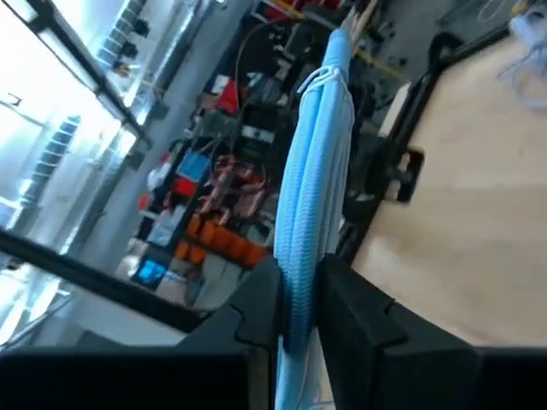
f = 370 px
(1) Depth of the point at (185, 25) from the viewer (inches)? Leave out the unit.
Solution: 174.0
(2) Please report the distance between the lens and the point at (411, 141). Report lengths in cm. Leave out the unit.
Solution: 81.1
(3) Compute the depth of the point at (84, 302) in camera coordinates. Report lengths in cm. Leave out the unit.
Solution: 477.1
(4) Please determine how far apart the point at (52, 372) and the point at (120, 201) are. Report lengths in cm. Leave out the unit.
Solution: 494.4
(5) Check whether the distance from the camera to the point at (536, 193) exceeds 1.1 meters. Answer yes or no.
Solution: no
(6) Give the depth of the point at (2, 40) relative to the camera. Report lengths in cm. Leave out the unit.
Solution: 272.8
